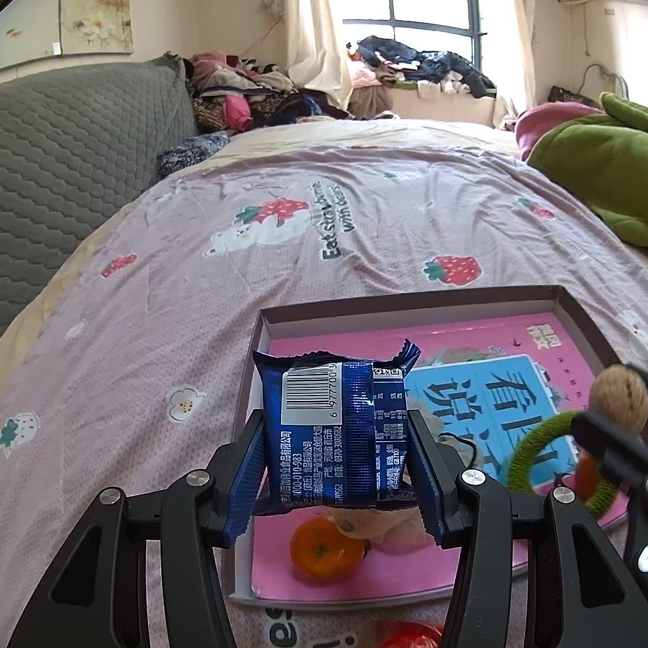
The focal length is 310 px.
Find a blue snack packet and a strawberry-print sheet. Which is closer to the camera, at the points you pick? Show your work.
Blue snack packet: pixel (337, 428), depth ≈ 10.3 cm
Strawberry-print sheet: pixel (125, 390), depth ≈ 23.8 cm
Comparison: 10.3 < 23.8
Closer to the camera: blue snack packet
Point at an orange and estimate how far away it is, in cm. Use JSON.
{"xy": [322, 555], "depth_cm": 12.7}
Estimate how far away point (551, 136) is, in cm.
49.2
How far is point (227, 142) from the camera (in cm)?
113.0
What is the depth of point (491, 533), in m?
0.055
